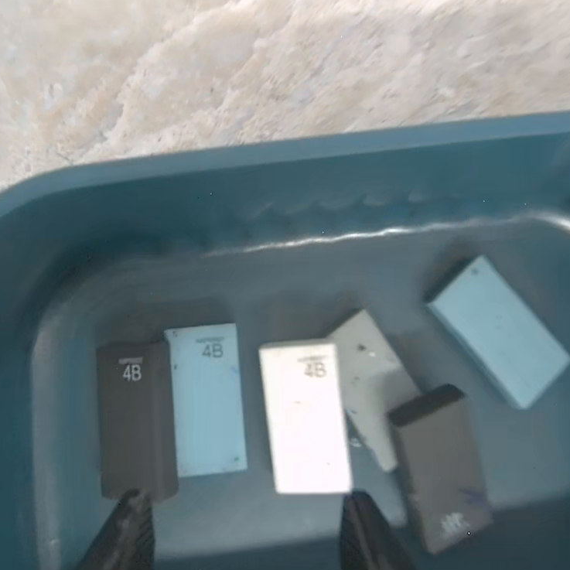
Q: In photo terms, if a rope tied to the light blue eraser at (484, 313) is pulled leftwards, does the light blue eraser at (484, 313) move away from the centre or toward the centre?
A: toward the centre
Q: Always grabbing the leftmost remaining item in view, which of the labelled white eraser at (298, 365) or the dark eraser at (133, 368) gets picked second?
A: the labelled white eraser
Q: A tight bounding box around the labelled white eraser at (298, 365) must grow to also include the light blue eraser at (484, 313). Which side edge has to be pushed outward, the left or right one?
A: right
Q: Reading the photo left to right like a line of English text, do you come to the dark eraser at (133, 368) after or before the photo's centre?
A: before
